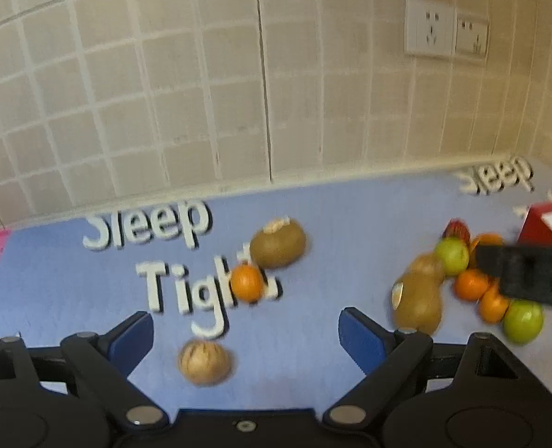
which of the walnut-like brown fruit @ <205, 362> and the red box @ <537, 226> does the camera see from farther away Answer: The red box
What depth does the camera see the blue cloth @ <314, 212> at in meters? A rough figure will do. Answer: 0.47 meters
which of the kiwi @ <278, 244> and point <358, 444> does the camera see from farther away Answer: The kiwi @ <278, 244>
